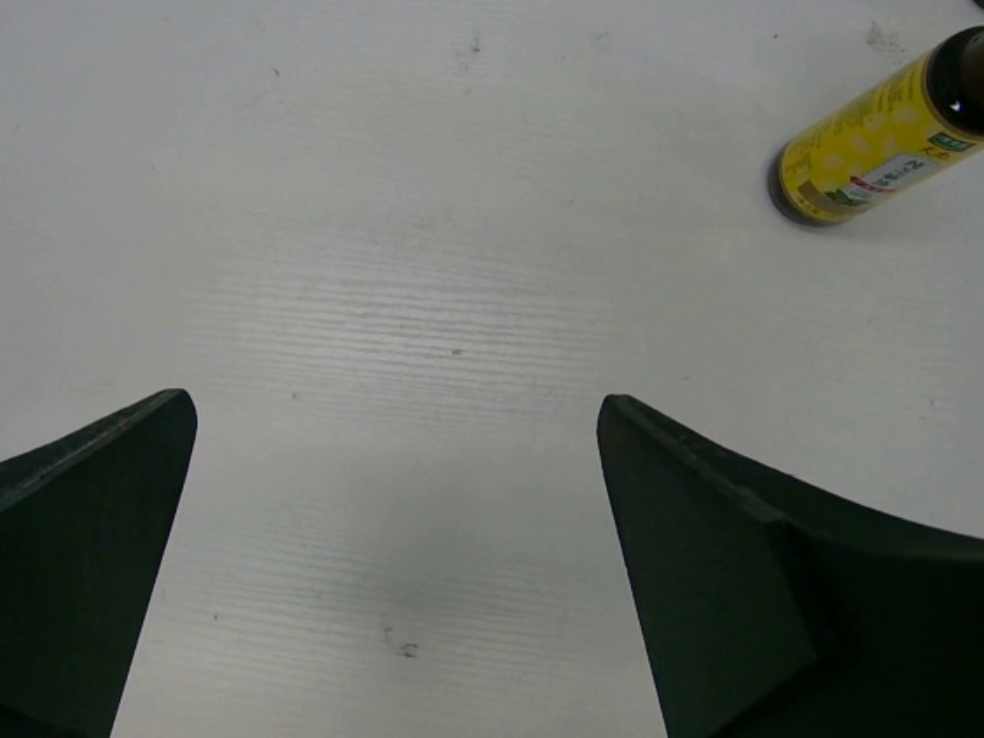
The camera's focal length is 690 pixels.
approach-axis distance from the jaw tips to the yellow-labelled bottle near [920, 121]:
109 mm
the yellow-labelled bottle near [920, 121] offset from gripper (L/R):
166 mm to the right
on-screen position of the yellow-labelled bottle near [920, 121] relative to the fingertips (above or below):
above
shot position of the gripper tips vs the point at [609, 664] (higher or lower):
higher
